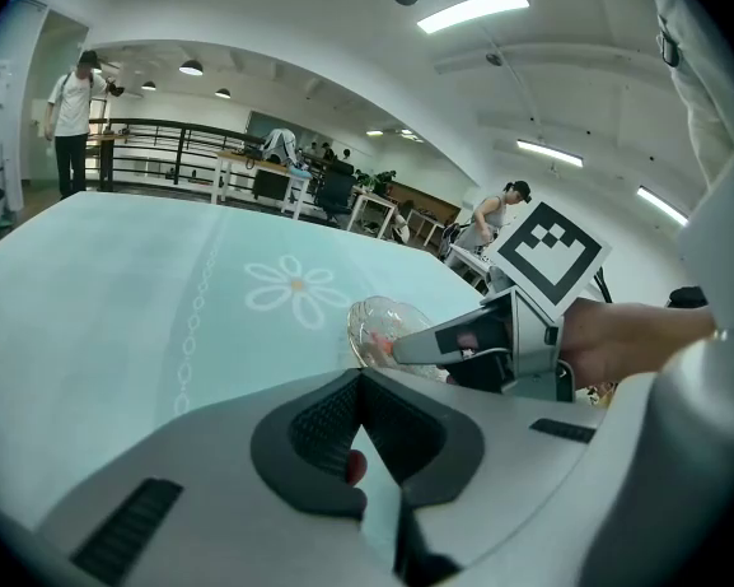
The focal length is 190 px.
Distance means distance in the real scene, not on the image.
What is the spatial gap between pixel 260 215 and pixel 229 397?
410mm

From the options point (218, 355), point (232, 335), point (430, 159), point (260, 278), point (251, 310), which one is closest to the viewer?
point (218, 355)

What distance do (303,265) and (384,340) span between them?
18.2 cm

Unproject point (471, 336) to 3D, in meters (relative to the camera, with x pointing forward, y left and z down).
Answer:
(0.140, -0.081, 0.034)

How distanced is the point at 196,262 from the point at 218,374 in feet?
0.548

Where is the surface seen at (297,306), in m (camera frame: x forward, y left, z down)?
(0.231, 0.087, 0.017)

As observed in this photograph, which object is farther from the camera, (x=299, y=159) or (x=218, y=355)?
(x=299, y=159)

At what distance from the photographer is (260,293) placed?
0.218 metres

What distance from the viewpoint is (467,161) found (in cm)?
339.7

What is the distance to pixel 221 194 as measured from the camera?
192.5 cm

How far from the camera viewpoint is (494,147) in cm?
344.0

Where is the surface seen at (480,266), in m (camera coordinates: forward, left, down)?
(1.387, -0.889, -0.197)

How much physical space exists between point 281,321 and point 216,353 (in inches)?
3.00

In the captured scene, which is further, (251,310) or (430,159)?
(430,159)

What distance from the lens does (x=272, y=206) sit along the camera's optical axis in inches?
96.41

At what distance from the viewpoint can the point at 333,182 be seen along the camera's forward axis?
2505mm

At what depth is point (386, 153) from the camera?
16.632 ft

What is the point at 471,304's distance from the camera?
0.497 metres

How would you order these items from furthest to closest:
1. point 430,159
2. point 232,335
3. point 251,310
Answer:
point 430,159 → point 251,310 → point 232,335

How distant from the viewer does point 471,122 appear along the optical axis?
2914 millimetres

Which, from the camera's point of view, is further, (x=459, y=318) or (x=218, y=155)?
(x=218, y=155)

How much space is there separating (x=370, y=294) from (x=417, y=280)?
191mm

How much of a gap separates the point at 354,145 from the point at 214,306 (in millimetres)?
6672
